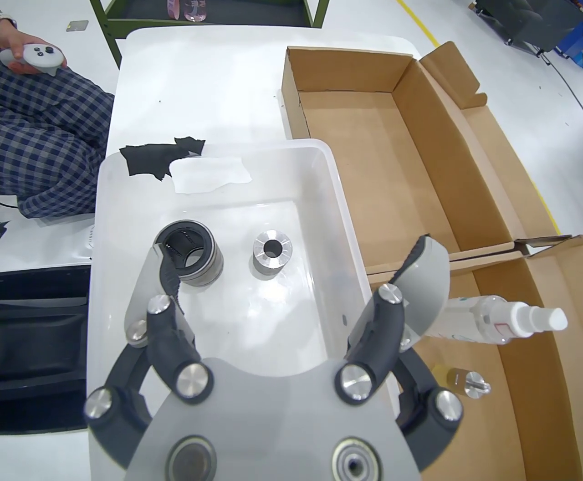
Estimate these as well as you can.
* **more remote of point (487, 170) and the white spray bottle at (492, 319):** point (487, 170)
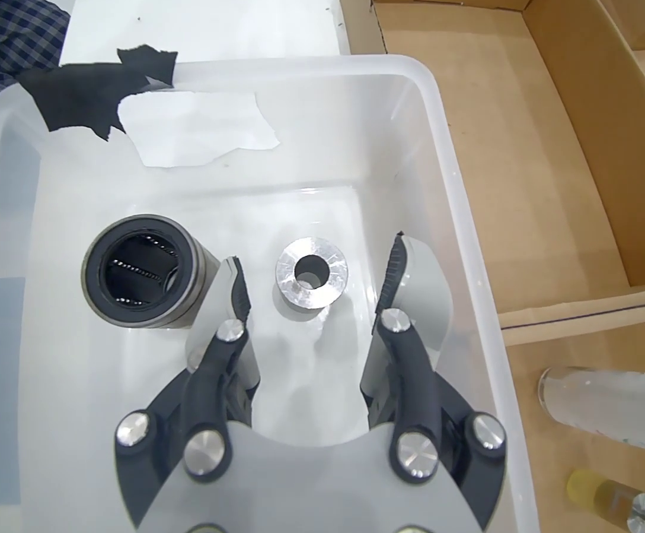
* **more remote of point (581, 60) and the short silver bushing at (311, 279):** point (581, 60)
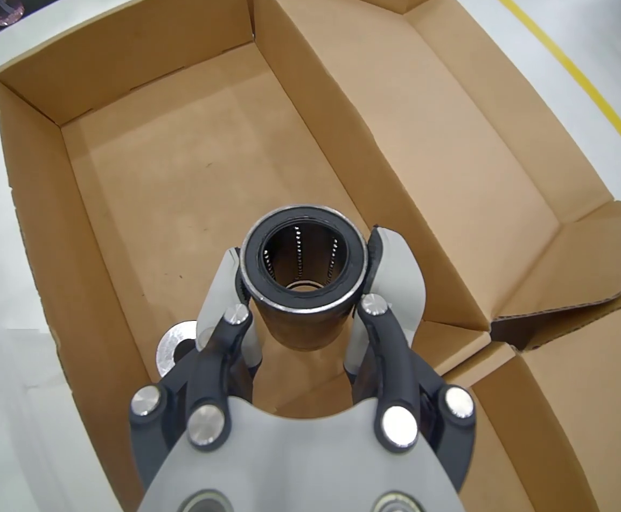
* **more remote of the linear bearing at (302, 309) and point (550, 455):** point (550, 455)
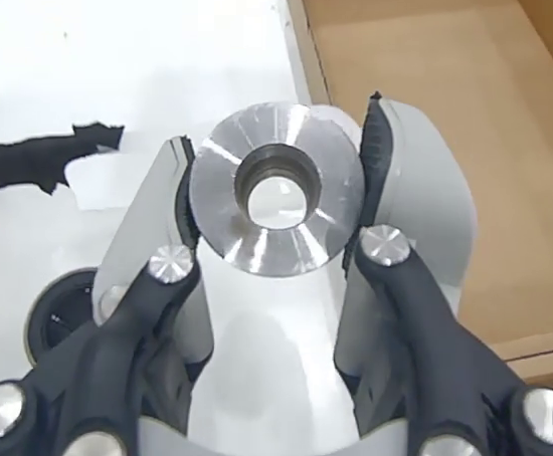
* **more remote of point (259, 396) and point (405, 269):** point (259, 396)
